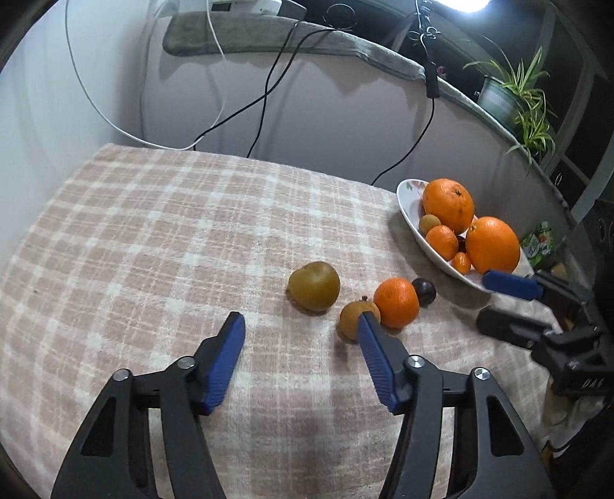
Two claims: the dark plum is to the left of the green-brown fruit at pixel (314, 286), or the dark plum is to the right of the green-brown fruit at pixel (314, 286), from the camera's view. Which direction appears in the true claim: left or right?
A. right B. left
A
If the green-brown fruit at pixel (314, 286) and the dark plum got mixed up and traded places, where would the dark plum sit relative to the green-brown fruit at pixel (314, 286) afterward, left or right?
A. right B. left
B
